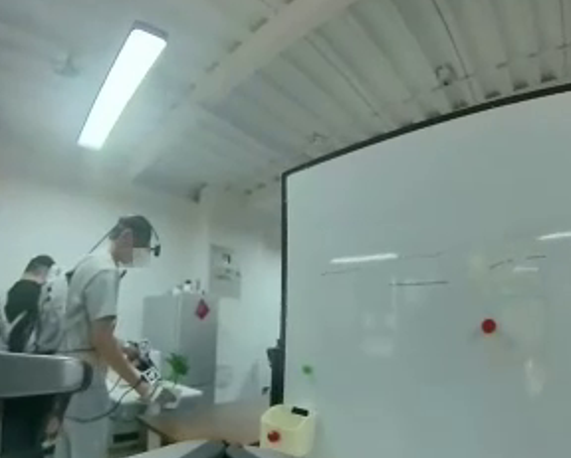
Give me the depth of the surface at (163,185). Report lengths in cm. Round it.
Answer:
417 centimeters
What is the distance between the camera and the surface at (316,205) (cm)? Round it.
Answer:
113 centimeters
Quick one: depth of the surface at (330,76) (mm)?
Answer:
2737 millimeters
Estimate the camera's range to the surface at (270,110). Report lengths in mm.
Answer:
3151 millimeters
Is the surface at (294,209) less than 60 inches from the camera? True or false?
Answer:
true
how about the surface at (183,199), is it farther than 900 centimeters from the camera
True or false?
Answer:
false
